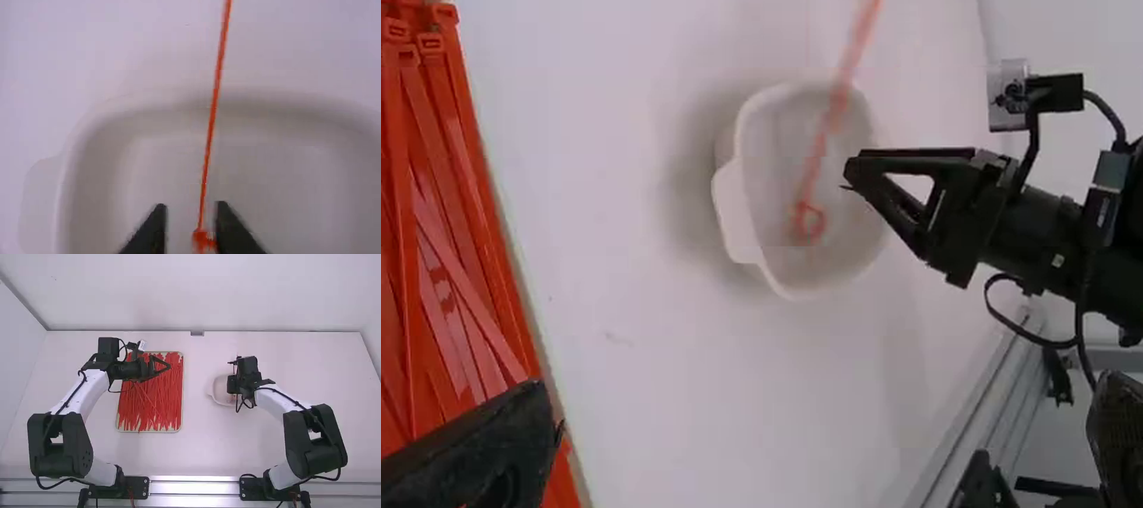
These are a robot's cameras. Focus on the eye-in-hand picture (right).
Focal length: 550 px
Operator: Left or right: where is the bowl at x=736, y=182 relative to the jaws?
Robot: Should be left.
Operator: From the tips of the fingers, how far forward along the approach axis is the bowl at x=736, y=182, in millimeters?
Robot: About 225 mm along the axis.
